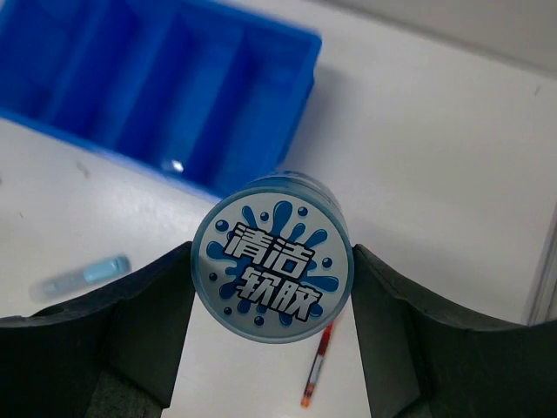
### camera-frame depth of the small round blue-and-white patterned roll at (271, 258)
about 129 millimeters

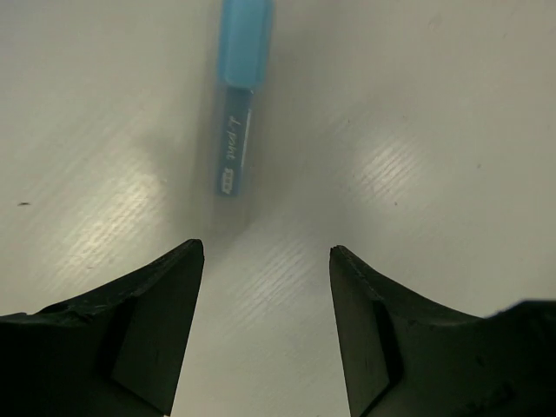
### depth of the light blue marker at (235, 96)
about 166 millimeters

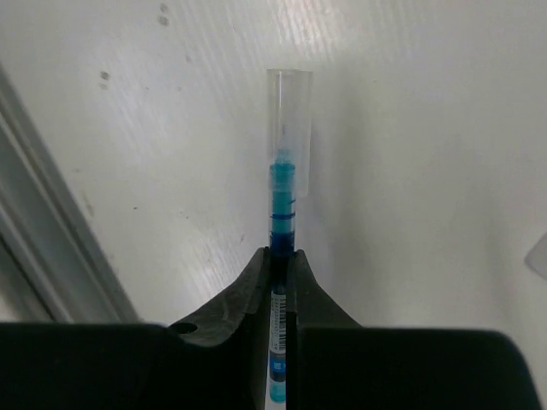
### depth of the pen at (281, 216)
about 135 millimeters

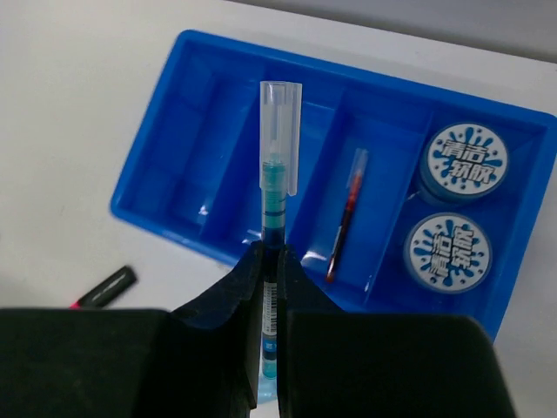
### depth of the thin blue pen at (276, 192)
about 130 millimeters

